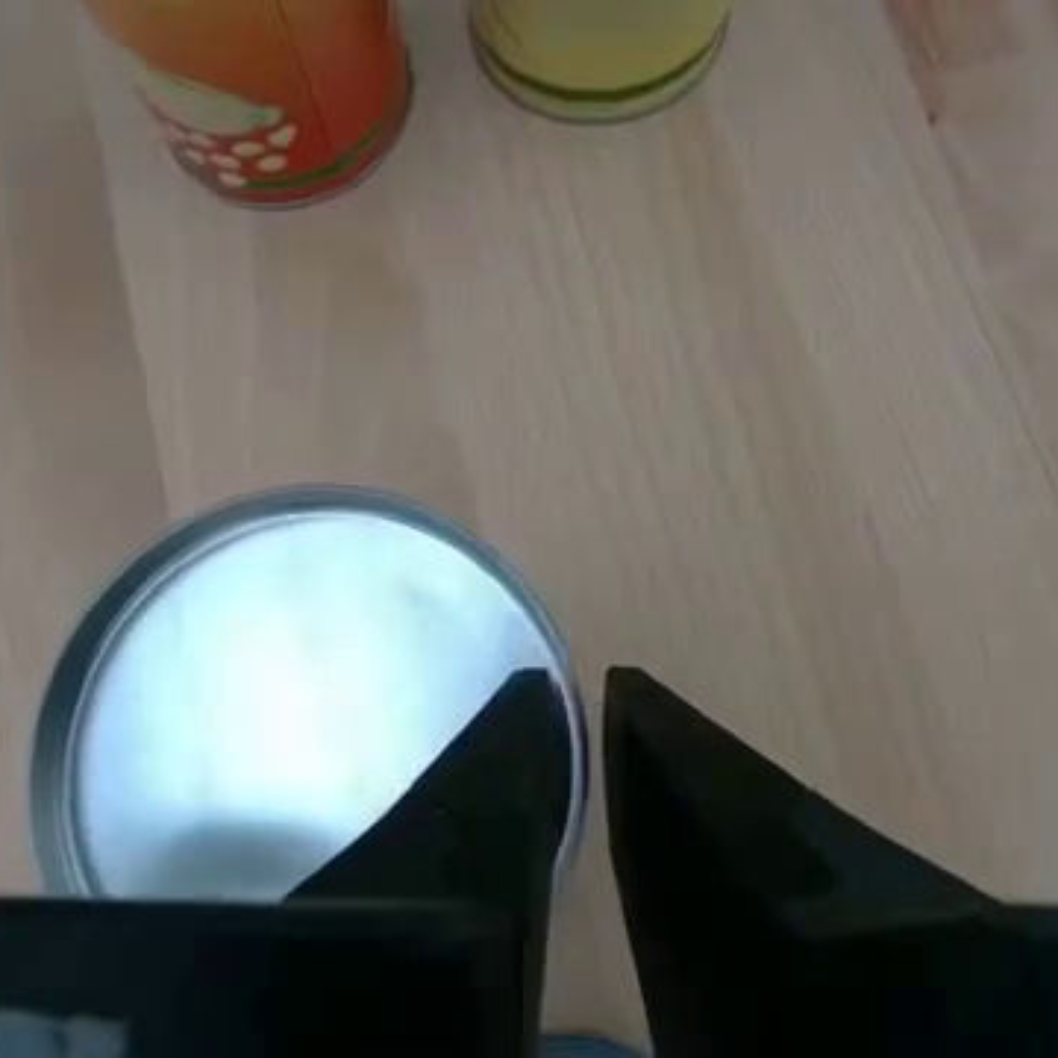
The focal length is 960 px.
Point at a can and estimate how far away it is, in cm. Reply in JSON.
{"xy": [271, 74], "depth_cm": 19.8}
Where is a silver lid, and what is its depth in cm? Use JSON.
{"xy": [304, 642], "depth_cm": 11.5}
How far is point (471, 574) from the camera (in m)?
0.115
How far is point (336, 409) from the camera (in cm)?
22.7
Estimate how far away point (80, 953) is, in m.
0.035
